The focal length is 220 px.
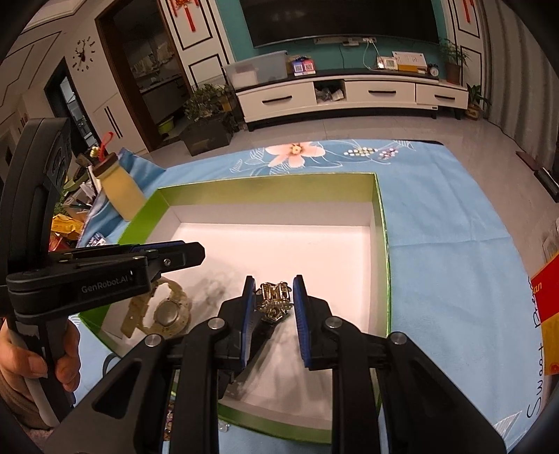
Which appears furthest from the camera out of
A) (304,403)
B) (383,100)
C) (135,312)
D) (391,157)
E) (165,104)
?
(165,104)

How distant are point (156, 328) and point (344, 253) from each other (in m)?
0.209

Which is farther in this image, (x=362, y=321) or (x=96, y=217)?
(x=96, y=217)

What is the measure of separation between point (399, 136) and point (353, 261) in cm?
144.2

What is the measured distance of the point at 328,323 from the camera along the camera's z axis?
0.076 metres

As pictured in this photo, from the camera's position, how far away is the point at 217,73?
1.536 meters

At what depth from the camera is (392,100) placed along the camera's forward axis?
1291 millimetres

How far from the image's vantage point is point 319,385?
0.436ft

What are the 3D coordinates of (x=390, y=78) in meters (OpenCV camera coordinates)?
(0.865, -1.127, 1.167)

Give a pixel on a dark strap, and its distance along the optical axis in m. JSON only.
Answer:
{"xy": [260, 335], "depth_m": 0.167}

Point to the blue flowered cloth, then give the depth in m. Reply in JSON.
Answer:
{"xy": [437, 217], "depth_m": 0.211}

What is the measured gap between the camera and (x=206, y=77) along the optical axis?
5.128 ft

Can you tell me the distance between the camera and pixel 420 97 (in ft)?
3.929

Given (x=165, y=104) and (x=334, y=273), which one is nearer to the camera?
(x=334, y=273)

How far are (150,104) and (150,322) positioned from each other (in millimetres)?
3155

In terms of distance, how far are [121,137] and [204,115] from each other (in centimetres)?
146.2

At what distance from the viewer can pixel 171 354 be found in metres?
0.063

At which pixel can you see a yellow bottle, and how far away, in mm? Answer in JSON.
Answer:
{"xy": [121, 190], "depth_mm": 336}

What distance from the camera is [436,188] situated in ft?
0.789

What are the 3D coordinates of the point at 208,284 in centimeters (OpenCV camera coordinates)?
(-7.5, 6.3, 22.5)

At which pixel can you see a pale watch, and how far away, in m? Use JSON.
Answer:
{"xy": [164, 311], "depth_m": 0.193}
